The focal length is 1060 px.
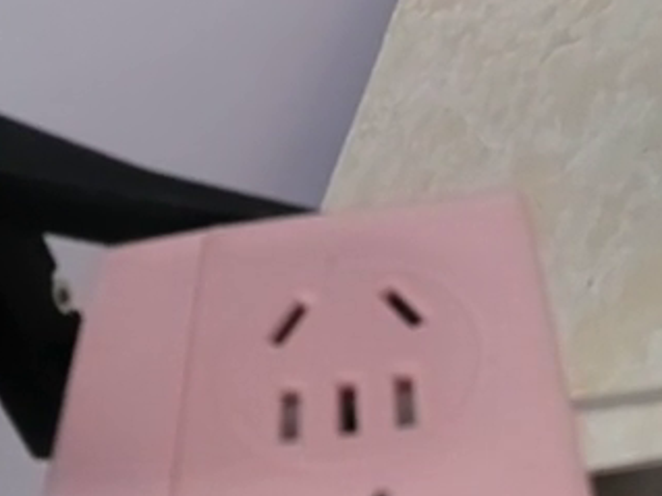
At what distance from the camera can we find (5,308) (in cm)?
17.0

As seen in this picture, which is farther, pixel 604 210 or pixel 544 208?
pixel 544 208

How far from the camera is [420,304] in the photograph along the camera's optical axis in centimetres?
12.3

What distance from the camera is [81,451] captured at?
4.68 inches

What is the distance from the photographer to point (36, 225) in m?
0.155

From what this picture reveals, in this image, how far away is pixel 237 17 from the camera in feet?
2.202

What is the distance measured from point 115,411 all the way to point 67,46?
542mm

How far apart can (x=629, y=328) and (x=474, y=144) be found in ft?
0.569

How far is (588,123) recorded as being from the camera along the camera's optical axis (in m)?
0.452

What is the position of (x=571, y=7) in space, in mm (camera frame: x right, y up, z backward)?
(117, 117, -499)

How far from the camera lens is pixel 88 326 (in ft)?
0.441

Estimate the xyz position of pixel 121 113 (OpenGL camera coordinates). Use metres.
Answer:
(-0.129, 0.082, -0.641)

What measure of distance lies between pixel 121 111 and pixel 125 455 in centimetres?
54.6

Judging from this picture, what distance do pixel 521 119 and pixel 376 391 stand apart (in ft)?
1.320

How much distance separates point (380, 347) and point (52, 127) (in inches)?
21.28

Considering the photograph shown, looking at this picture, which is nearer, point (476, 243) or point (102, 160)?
point (476, 243)

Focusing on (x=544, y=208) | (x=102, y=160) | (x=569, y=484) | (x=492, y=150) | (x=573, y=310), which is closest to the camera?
(x=569, y=484)

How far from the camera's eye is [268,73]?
680mm

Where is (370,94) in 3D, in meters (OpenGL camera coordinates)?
(0.025, 0.097, -0.662)

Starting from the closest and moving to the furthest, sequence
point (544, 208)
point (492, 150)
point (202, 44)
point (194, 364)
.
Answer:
point (194, 364) → point (544, 208) → point (492, 150) → point (202, 44)

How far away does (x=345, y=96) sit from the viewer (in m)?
0.703

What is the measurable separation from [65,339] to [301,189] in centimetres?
51.2

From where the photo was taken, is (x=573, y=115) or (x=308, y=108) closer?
(x=573, y=115)
